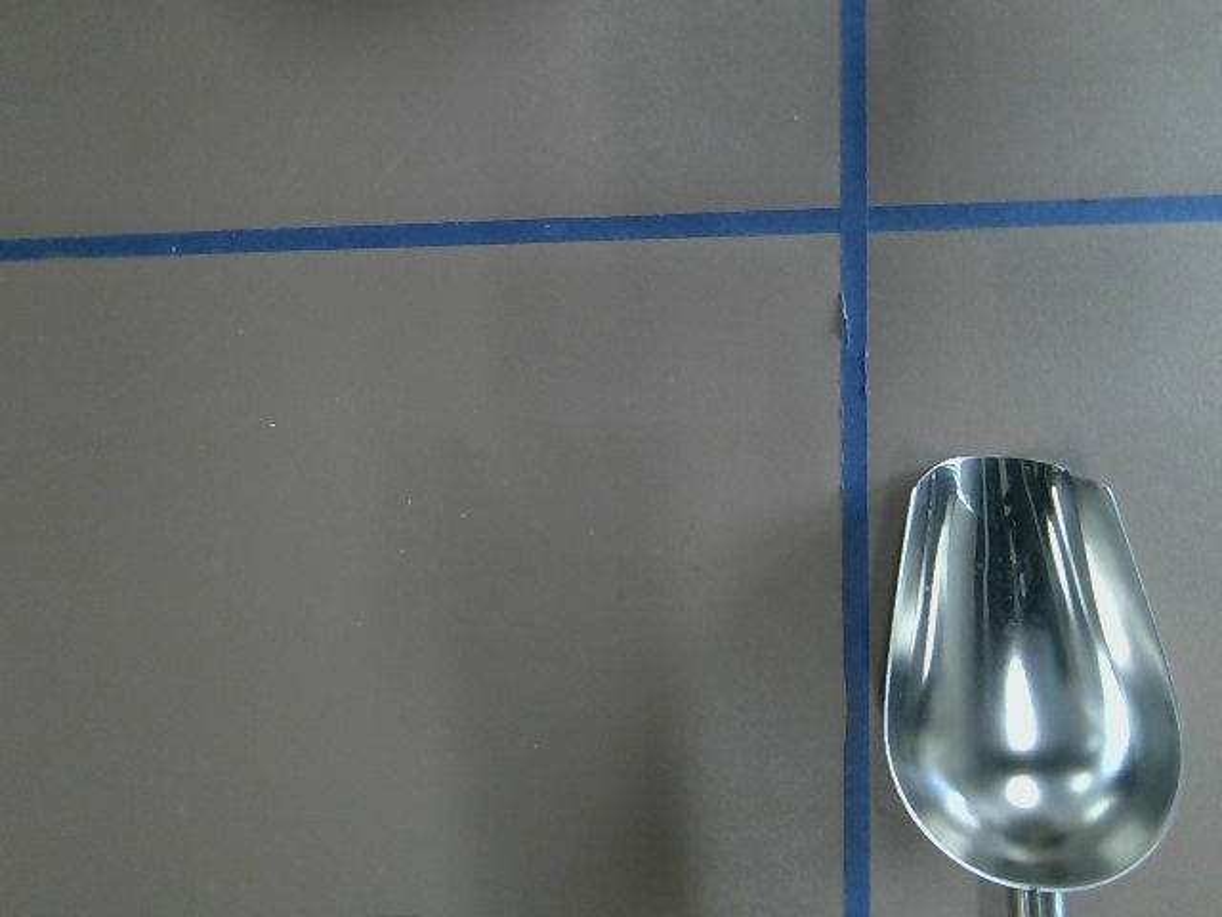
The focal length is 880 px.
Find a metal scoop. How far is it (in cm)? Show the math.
Pixel: (1033, 721)
Edges: (886, 686), (1171, 686)
Apparent size = 1171 - 886 = 285 px
Physical size ≈ 10.0 cm
Distance from the camera = focal length · physical size / apparent size = 880 · 10.0 / 285 = 30.9 cm
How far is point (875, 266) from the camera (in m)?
0.347
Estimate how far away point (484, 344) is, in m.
0.364
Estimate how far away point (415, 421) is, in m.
0.367
